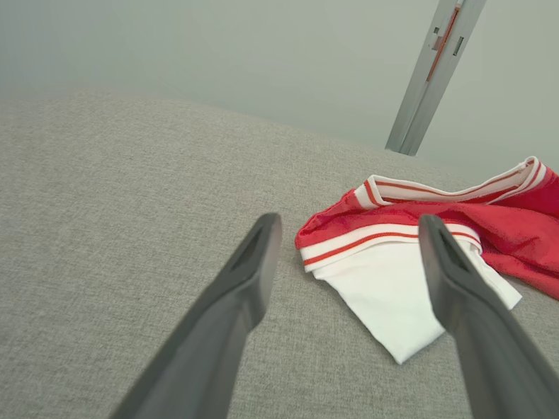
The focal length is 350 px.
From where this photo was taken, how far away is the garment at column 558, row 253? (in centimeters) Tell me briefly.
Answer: The garment at column 558, row 253 sits 25.6 cm from the camera.
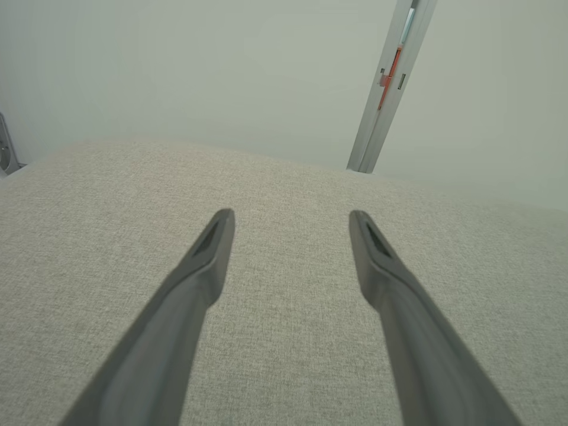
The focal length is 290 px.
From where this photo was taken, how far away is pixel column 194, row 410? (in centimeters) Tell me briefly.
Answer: Pixel column 194, row 410 sits 16.9 cm from the camera.
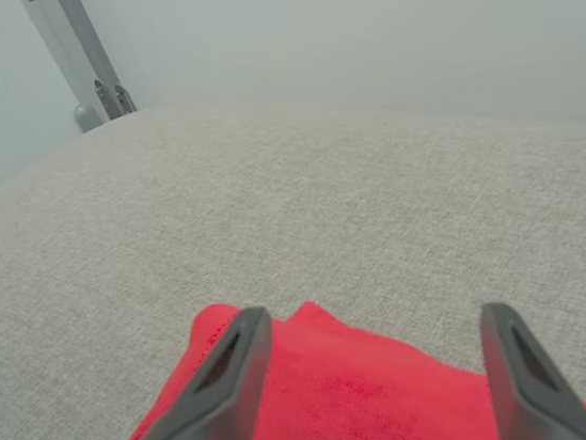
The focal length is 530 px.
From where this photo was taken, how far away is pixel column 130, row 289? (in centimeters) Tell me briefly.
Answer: Pixel column 130, row 289 sits 30.6 cm from the camera.
